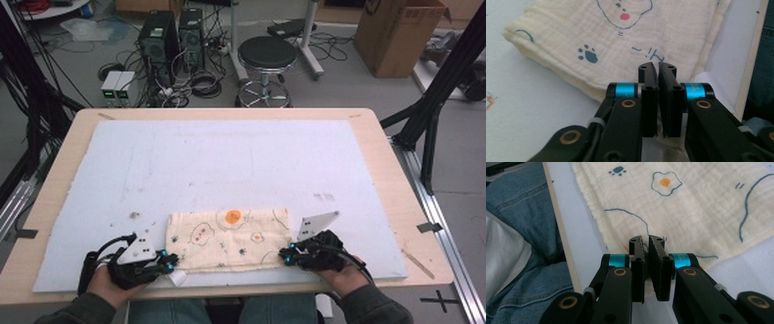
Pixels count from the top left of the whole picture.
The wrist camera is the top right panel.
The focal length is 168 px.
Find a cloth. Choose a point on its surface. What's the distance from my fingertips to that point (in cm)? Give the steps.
Where the fingertips would meet: at (654, 78), depth: about 11.2 cm
Cloth: at (630, 34), depth: about 13.0 cm
Ahead = object depth - fingertip depth = 13.0 - 11.2 = 1.8 cm
Right of the fingertips: about -1.7 cm
Down from the fingertips: about -3.3 cm
Total distance = sqrt(ahead^2 + right^2 + down^2) = sqrt(1.8^2 + (-1.7)^2 + (-3.3)^2) = 4.1 cm
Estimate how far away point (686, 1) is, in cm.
15.7
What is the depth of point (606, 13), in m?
0.14
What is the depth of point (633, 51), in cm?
11.8
